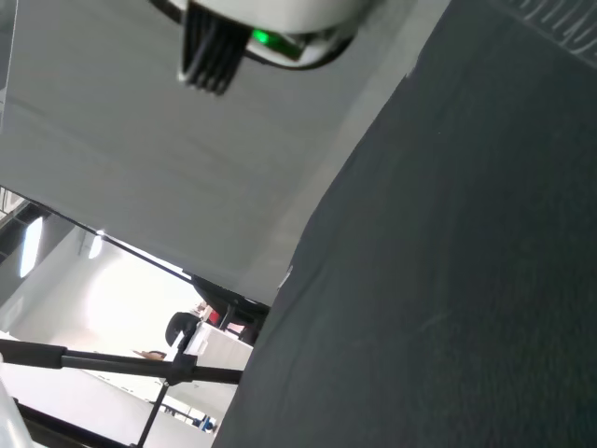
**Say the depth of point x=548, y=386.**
15.5 centimeters.

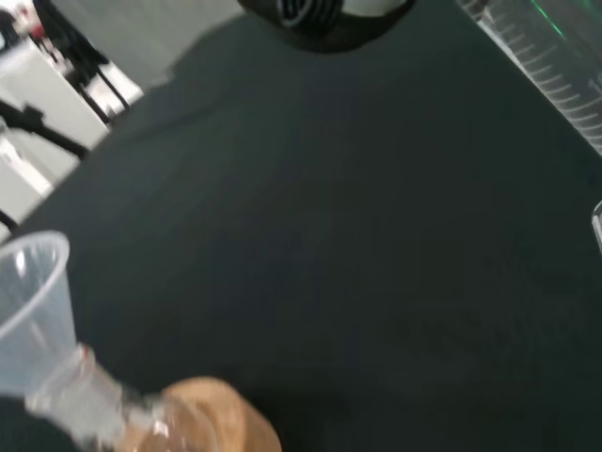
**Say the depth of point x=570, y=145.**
29.7 centimeters.

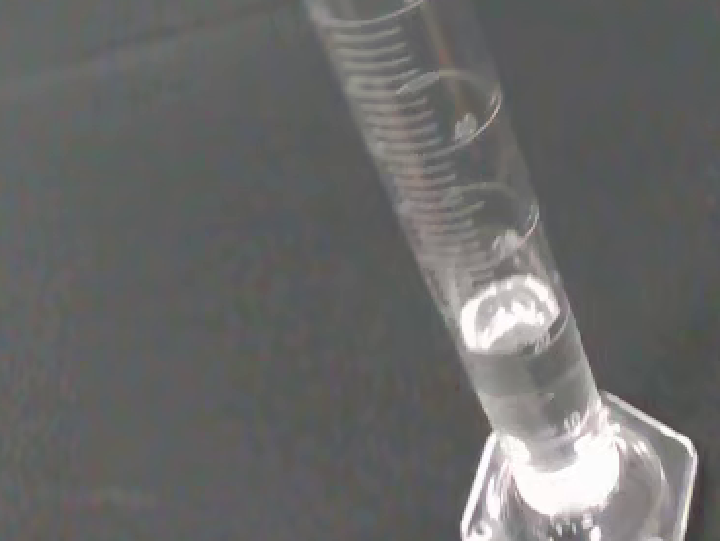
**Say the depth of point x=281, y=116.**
48.6 centimeters.

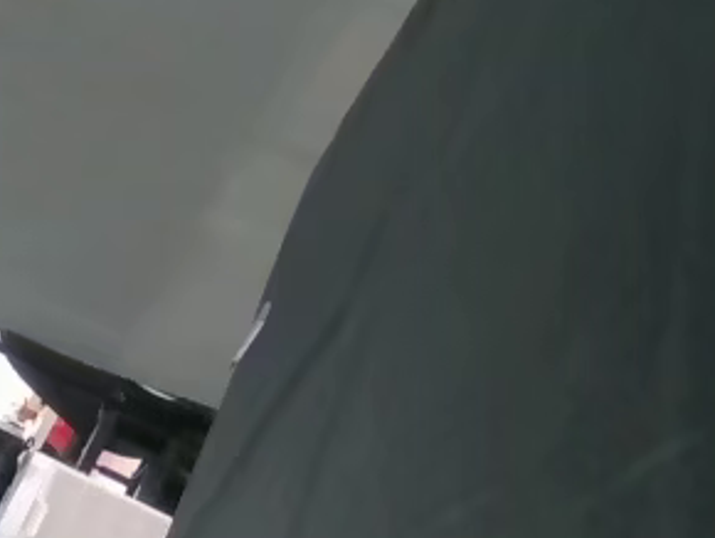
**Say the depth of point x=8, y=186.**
191.4 centimeters.

